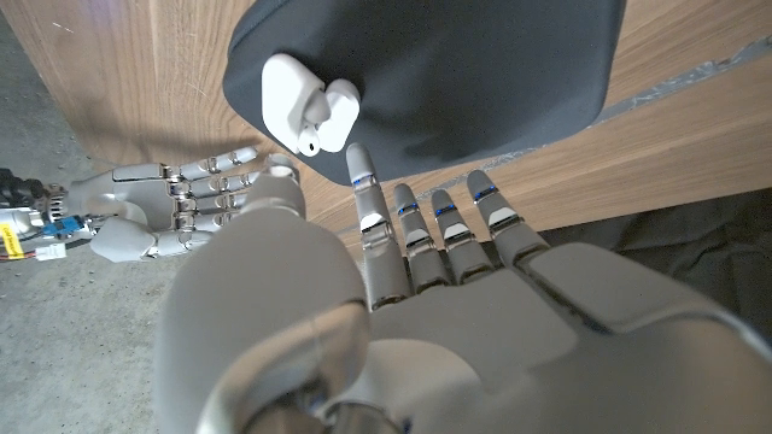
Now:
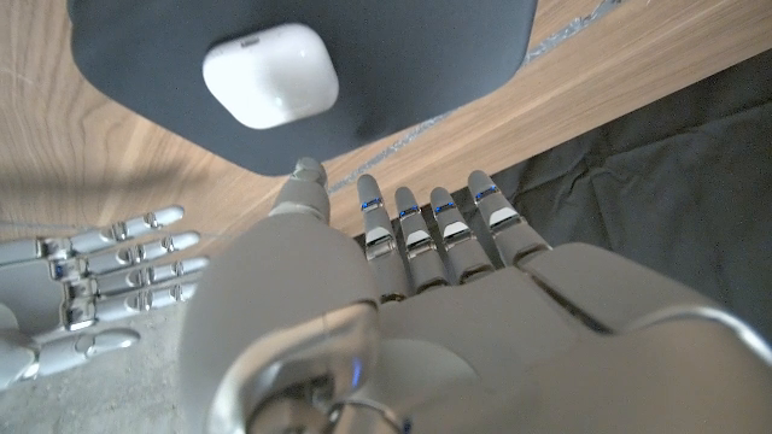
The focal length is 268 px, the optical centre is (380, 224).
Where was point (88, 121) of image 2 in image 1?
[231, 123]
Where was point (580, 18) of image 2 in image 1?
[713, 62]
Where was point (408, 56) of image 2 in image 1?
[464, 100]
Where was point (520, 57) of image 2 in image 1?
[597, 107]
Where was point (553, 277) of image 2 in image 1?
on the gripper
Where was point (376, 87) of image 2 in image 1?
[434, 124]
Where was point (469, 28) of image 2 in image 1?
[529, 79]
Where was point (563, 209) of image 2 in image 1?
[678, 284]
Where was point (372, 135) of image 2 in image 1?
[431, 164]
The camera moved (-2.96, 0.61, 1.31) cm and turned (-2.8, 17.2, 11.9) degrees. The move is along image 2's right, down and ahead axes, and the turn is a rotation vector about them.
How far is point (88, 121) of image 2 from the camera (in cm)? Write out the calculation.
Match in image 1: (231, 123)
Lens distortion: small, but non-square pixels can throw off triangulation
Depth by eye ≈ 24.1 cm
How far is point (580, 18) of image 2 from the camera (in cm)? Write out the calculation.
Match in image 1: (713, 62)
Lens distortion: small, but non-square pixels can throw off triangulation
Depth by eye ≈ 24.6 cm
